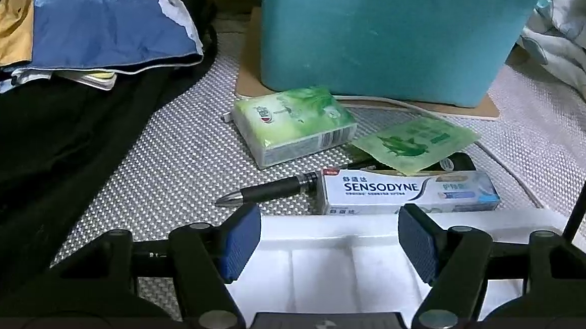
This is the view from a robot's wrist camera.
In standard image pixel coordinates, would the check x(the green sachet at column 410, row 146) < x(the green tissue pack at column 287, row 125) pass? no
To push the green sachet at column 410, row 146 off the farther of the photo's left and right edges, which side of it do I poke, right or left? right
